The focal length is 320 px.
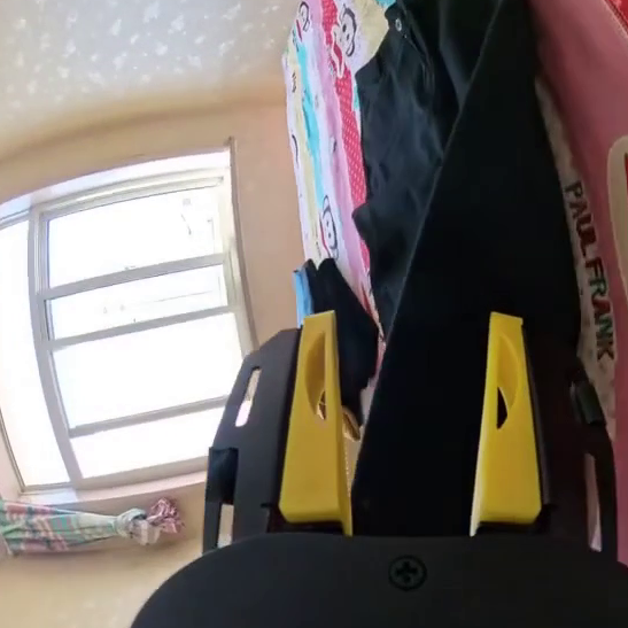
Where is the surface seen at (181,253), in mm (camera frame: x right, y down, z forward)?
(-849, -378, 1985)

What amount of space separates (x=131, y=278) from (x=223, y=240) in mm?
633

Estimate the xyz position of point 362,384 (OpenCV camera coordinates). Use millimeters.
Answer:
(120, 181, 807)

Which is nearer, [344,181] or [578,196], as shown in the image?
[578,196]

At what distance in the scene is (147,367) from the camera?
1917mm

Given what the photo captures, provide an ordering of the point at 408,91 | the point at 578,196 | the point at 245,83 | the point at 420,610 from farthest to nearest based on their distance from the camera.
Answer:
the point at 245,83 > the point at 408,91 > the point at 578,196 > the point at 420,610

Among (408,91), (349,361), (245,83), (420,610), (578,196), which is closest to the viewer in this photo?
(420,610)

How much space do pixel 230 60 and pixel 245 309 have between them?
1338 mm

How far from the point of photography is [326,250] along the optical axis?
3.457 feet

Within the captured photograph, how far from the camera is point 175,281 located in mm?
1957

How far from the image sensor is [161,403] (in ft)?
6.311

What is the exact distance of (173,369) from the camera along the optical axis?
76.40 inches

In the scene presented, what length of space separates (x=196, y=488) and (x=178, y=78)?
89.84 inches

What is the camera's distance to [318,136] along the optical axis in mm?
963

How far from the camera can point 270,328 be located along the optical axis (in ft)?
5.885

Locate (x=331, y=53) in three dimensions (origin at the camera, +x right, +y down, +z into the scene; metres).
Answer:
(-0.002, -0.734, 0.747)

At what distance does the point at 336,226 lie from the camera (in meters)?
0.919

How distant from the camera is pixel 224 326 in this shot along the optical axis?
6.497ft

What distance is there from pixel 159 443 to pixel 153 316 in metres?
0.789

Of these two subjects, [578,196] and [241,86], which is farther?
[241,86]

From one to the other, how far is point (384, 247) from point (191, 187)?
187.3 cm

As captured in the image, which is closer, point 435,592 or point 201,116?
point 435,592

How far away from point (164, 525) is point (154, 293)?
1.374m
